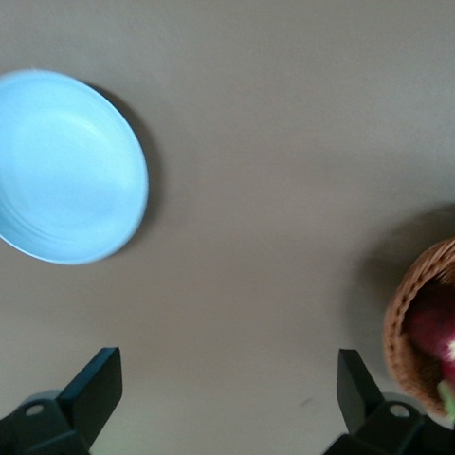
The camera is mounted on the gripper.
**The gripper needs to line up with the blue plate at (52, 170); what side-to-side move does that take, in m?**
left 0.209

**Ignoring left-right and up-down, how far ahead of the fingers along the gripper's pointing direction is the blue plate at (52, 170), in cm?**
24.5

